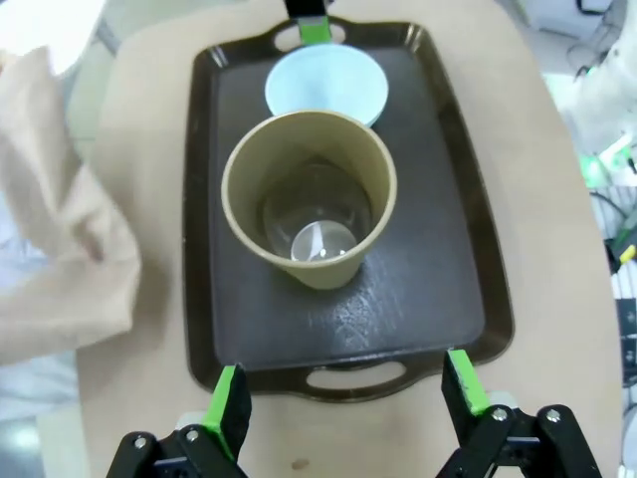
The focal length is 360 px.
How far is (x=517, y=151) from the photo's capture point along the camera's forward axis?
353mm

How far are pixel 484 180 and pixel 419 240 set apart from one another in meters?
0.102

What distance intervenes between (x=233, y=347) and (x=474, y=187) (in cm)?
27.1

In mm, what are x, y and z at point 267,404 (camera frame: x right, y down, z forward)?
(-46, 144, 301)

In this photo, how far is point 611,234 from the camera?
0.466m

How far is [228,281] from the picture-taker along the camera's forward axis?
331mm

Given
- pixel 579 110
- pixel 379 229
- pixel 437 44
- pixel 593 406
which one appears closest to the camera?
pixel 379 229

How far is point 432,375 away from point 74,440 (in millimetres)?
393

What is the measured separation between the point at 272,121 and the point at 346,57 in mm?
194

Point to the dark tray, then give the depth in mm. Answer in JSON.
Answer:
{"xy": [448, 300], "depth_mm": 313}

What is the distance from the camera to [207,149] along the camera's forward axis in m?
0.370

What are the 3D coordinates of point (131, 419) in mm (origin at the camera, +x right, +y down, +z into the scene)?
(-187, 176, 301)

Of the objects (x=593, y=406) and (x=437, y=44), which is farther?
(x=437, y=44)

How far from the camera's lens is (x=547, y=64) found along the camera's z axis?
1465 mm

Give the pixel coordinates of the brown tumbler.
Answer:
(308, 200)

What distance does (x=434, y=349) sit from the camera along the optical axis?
0.301m

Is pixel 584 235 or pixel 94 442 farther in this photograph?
pixel 584 235

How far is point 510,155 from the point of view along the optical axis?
13.89 inches

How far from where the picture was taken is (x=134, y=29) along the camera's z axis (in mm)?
1678
